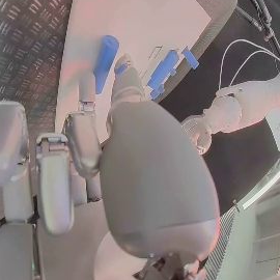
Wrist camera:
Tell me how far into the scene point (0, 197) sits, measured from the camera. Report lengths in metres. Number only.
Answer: 0.169
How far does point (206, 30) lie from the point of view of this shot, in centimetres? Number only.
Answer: 36.6
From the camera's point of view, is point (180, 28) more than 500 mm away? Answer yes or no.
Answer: no
